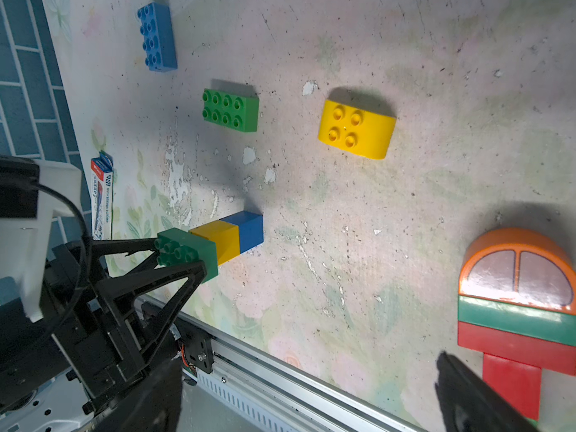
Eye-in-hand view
Could you tell me how far to the left or right the light green brick near 230,109 is from the fingers? Roughly is fine.
=> left: 8 cm
quick check: the blue brick near 156,35 left or right of the tool tip
=> left
How much reach is still needed along the approach axis to get level with the blue brick near 156,35? Roughly is fine.
=> 33 cm
How far away from the viewer does the light green brick near 230,109 sit? Roughly is fine.
=> 29 cm
